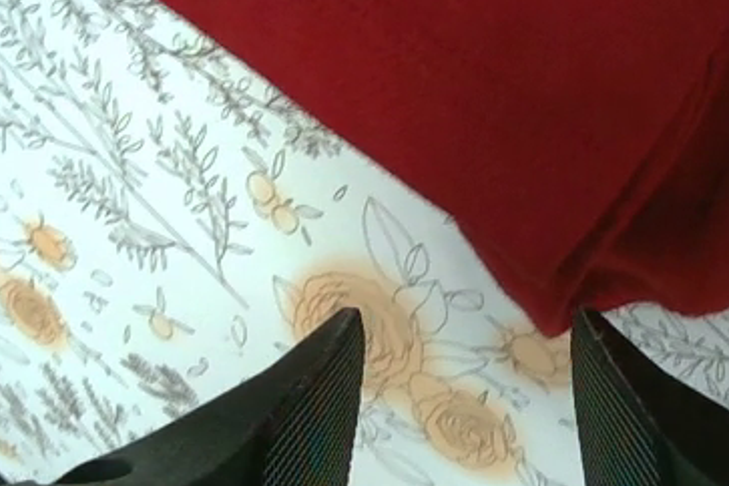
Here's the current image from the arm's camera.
**Question:** In the camera image, which side of the floral cloth at x=91, y=223 is the gripper on: left or right?
**Answer:** right

**Question:** Assess: does a 30 millimeters forward motion of the gripper take the fingertips past the floral cloth at x=91, y=223? (yes/no)
**Answer:** no

